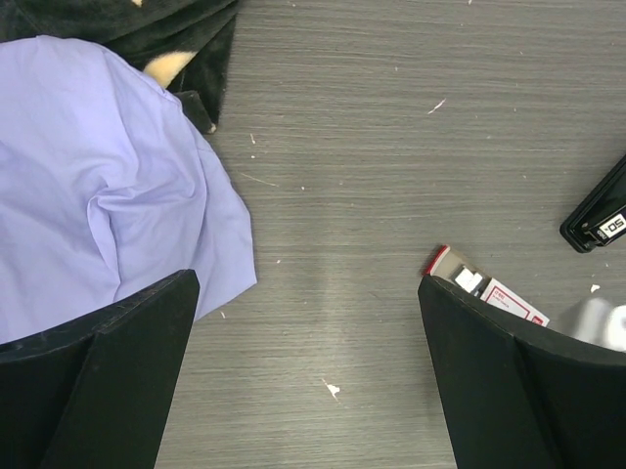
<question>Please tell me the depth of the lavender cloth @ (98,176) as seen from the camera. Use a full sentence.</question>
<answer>From the lens, the lavender cloth @ (98,176) is about 28.5 cm away.</answer>
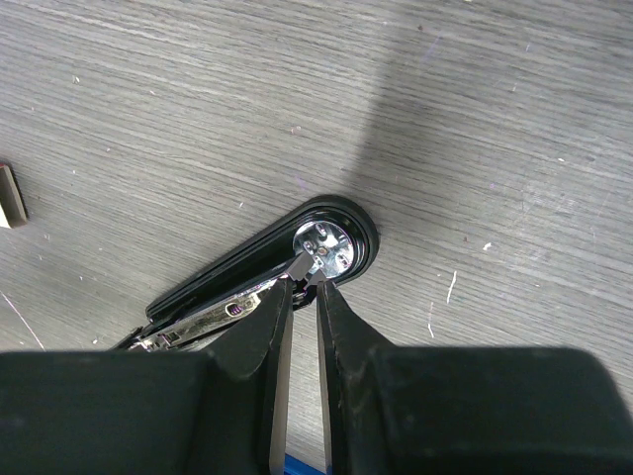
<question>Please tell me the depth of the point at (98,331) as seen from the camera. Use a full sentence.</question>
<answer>From the lens, the point at (98,331) is about 28.1 cm away.</answer>
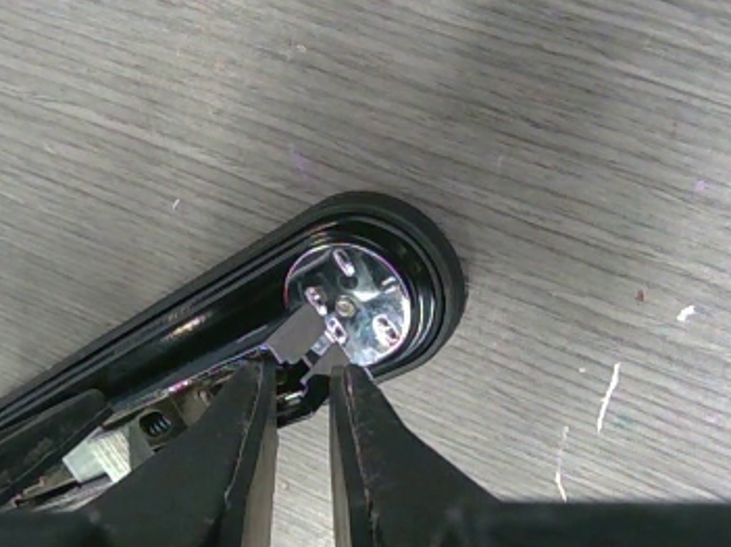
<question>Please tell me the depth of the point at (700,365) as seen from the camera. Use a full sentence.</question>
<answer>From the lens, the point at (700,365) is about 16.7 cm away.</answer>
